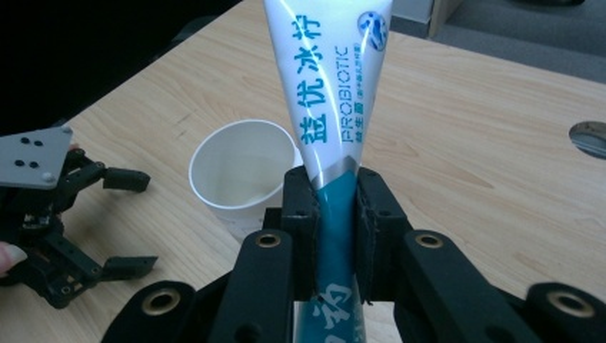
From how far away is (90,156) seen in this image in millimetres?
375

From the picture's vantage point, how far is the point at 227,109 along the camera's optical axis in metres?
0.390

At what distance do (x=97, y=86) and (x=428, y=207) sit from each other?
1351 mm

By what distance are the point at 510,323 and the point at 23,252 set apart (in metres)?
0.283

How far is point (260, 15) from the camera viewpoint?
1.709 ft

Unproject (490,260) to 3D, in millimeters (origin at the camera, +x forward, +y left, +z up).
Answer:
(244, -149, -71)

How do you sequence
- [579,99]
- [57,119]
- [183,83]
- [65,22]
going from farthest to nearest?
[57,119] → [65,22] → [183,83] → [579,99]

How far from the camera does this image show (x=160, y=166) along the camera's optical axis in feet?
1.155

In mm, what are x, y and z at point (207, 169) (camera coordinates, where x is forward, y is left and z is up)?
(235, 71, 1)

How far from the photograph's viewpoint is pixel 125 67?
1.251 m

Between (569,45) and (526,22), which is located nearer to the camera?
(569,45)

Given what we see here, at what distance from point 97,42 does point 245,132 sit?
1.217 m

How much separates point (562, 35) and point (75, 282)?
1772 mm

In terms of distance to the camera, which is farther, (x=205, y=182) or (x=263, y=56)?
(x=263, y=56)

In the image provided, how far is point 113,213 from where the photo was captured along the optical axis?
0.324m

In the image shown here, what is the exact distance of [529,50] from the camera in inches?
49.62

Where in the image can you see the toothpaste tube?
(325, 86)

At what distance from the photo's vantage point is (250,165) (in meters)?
0.267
